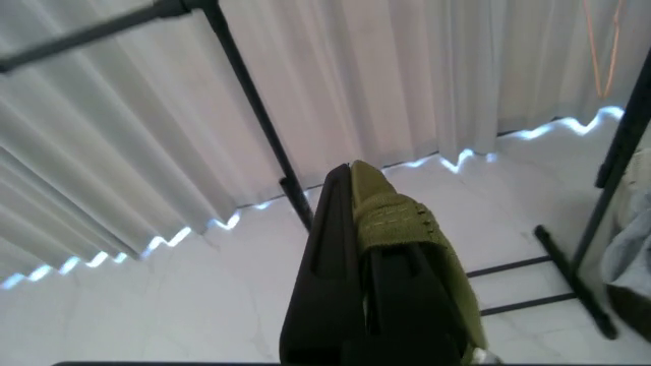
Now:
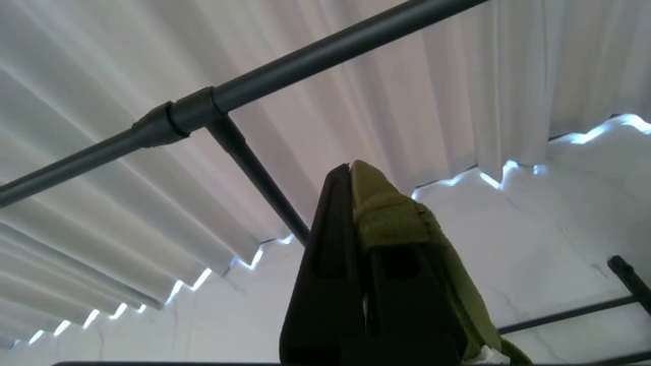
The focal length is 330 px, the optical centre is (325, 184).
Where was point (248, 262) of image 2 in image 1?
[225, 223]
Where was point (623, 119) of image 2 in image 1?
[563, 122]
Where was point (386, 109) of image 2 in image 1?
[358, 87]
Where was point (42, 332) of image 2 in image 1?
[19, 276]
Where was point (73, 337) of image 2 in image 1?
[49, 282]
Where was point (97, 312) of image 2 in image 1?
[77, 258]
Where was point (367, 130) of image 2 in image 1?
[341, 104]
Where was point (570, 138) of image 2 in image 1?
[518, 134]
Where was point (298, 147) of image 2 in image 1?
[280, 115]
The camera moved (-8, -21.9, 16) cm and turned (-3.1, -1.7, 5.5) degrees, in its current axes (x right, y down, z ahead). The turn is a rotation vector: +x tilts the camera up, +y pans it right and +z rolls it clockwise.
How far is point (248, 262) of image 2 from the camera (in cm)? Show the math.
Match in image 1: (225, 223)
Lens distortion: small
With the camera's turn undone = (225, 223) rotated by (3.1, 1.7, -5.5) degrees = (239, 214)
Shift in y = 214 - 262 = -48 px
Pixels from centre = 214 - 184 = 30 px
Depth = (focal length * move down - pixels from centre * move ahead) / shift = (330 * (-21.9) - 30 * 16) / (-48) = (-7227 - 480) / (-48) = -7707 / (-48) = 160.6 cm
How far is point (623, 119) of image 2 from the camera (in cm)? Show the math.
Match in image 1: (563, 122)
Lens distortion: small
With the camera's turn undone = (563, 122) rotated by (3.1, 1.7, -5.5) degrees = (573, 78)
Shift in x = 573 - 623 = -50 px
Pixels from centre = 573 - 325 = 248 px
Depth = (focal length * move right - pixels from centre * move ahead) / shift = (330 * (-8) - 248 * 16) / (-50) = (-2640 - 3968) / (-50) = -6608 / (-50) = 132.2 cm
